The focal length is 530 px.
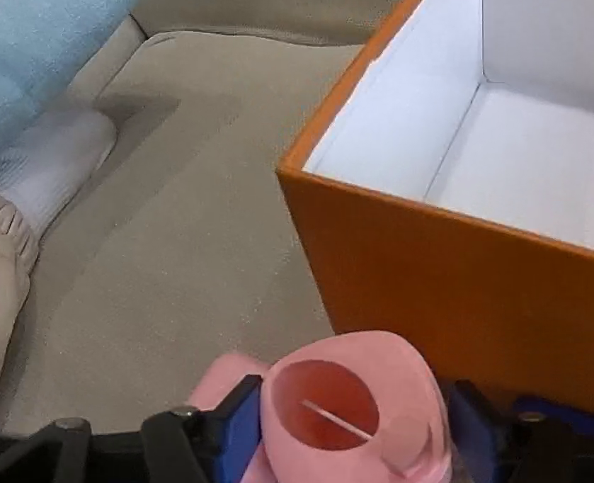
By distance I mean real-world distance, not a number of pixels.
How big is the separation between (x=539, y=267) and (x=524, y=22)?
0.212 metres

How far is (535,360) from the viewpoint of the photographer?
14.6 centimetres

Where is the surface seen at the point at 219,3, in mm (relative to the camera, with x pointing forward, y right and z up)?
(467, -80, 227)

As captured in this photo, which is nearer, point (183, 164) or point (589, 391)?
point (589, 391)

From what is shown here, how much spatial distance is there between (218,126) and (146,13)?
24.1 centimetres

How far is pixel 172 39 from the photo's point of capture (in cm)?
49.5

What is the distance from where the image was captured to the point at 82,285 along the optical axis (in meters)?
0.333

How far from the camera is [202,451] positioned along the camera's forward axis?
0.308ft

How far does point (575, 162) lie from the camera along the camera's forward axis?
26.0cm

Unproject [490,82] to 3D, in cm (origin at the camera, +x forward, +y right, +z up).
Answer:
(31.0, 12.1, 10.4)

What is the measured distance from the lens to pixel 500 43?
28.3cm

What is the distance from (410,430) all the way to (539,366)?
5.9 cm

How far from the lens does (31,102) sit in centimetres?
31.6

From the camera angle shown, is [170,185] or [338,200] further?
[170,185]

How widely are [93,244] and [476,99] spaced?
10.69 inches

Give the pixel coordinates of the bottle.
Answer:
[226,379]

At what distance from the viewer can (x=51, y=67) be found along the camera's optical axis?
312 mm

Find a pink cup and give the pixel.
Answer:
(355,438)

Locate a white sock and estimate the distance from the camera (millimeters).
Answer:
[42,170], 362 millimeters

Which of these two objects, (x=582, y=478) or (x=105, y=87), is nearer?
(x=582, y=478)

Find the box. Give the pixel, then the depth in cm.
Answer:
[510, 298], 12.9 cm
